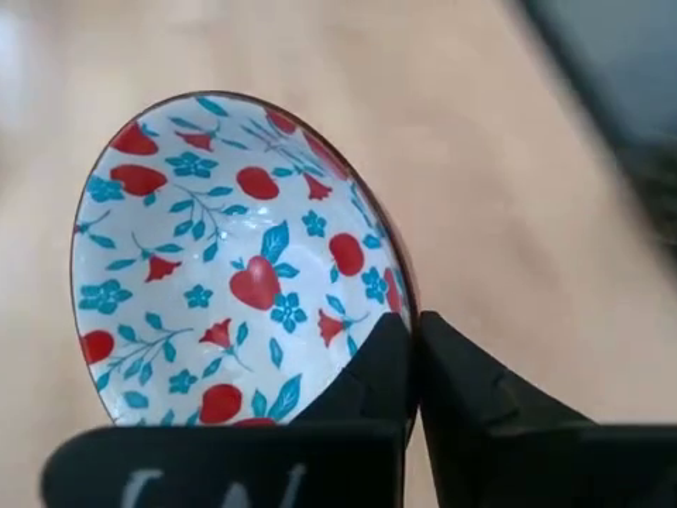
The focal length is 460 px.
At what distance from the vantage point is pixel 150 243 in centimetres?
15.9

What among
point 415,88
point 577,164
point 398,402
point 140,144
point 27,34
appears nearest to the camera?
point 398,402

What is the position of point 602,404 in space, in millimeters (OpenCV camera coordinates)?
(128, 73, 210)

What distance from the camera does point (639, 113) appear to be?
0.263 meters

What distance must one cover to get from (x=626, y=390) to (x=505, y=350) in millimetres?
60

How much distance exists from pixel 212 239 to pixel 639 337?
208mm

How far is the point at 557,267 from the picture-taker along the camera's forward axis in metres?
0.237

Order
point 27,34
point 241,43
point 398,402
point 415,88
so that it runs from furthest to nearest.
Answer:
1. point 27,34
2. point 241,43
3. point 415,88
4. point 398,402

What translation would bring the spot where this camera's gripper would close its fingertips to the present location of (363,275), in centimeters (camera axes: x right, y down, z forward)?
(-1.1, -1.4, 2.9)

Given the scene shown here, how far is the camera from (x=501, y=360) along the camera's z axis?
8.91 inches

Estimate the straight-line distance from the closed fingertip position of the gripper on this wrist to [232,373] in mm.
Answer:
76

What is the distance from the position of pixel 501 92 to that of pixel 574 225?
0.099m

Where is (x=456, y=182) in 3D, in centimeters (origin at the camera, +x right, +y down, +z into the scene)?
(7.0, -4.2, 26.7)

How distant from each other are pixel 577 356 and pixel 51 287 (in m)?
0.306

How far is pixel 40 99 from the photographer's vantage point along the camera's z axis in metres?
0.353

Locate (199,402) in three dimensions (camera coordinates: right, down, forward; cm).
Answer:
(-4.6, 5.0, 15.6)

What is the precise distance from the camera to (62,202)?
314mm

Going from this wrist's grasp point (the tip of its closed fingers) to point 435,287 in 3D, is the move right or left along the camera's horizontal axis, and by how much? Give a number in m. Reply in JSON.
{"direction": "right", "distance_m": 0.035}

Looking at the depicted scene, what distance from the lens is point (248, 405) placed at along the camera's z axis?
154 millimetres

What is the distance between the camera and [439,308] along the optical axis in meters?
0.242

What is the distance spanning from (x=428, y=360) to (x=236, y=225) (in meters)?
0.094

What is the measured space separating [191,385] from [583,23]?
327mm

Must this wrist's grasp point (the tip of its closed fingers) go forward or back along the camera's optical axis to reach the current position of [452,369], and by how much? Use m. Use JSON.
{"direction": "back", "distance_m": 0.035}

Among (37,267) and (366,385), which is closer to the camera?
(366,385)

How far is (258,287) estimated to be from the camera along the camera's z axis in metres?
0.158

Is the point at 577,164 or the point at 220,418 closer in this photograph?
the point at 220,418

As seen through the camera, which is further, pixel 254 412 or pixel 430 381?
pixel 254 412
